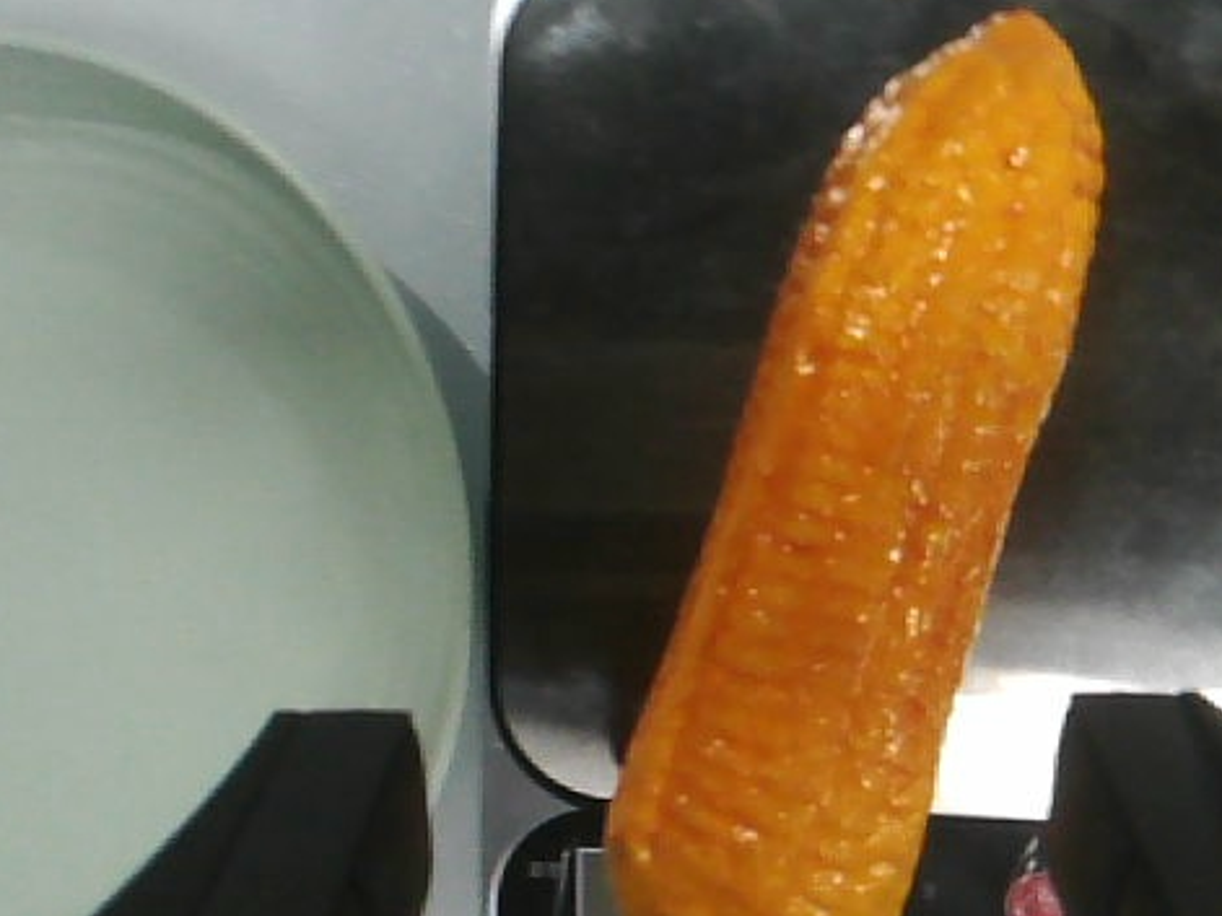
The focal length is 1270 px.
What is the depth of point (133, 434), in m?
0.24
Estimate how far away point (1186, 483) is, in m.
0.19
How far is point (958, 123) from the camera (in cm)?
16.3
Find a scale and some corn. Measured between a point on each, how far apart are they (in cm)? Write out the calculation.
Scale: at (691, 58), depth ≈ 19.8 cm
Corn: at (777, 784), depth ≈ 16.0 cm
Difference across the image ≈ 10.3 cm
Depth difference = 19.8 − 16.0 = 3.8 cm
Distance = √(difference across the image² + depth difference²) = √(10.3² + 3.8²) = 11.0 cm
